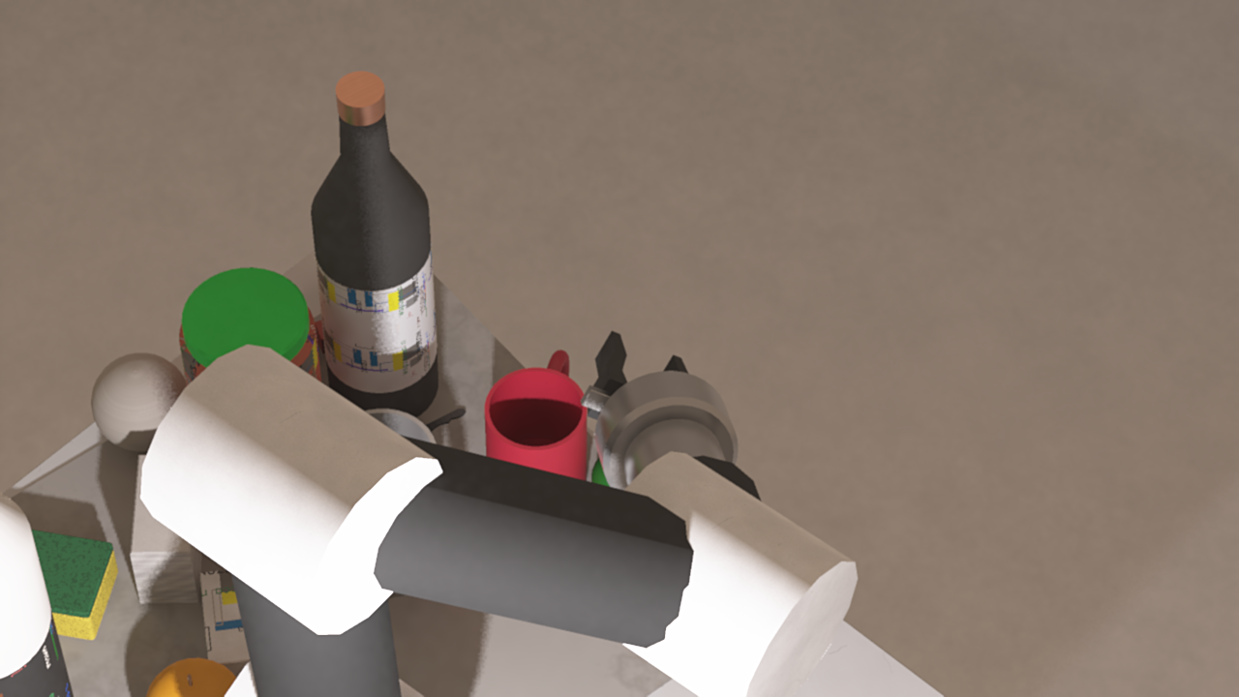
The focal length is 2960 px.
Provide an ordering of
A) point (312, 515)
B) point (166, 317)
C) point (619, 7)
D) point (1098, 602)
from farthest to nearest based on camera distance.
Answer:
1. point (619, 7)
2. point (166, 317)
3. point (1098, 602)
4. point (312, 515)

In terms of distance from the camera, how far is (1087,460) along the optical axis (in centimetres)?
301.6

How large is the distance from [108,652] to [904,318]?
1.38 metres

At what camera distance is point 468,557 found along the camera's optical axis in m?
1.51

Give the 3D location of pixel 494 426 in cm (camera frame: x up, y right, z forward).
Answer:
(-5.1, -8.2, 193.2)

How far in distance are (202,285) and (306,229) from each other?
127.7 cm

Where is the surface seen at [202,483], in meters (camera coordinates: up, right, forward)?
(-0.068, -0.208, 1.480)

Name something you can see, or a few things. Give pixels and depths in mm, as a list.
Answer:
- ball [135, 398]: 1965 mm

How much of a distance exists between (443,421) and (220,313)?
0.20 m

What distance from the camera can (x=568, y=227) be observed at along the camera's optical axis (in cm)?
319.3

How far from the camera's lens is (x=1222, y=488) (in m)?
3.00

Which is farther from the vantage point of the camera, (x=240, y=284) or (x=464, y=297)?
(x=464, y=297)

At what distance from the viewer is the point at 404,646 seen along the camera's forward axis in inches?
75.71

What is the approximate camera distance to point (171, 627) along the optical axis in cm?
192.9

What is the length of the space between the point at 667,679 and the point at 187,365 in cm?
36.9

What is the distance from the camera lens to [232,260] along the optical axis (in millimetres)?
3158

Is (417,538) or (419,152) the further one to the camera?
(419,152)

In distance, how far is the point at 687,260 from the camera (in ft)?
10.39
